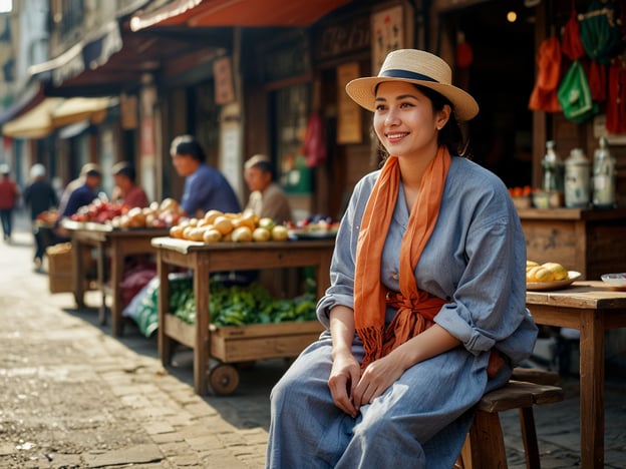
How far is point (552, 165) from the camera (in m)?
6.273
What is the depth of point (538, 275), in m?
3.676
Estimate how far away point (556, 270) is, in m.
3.684
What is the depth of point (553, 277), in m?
3.666
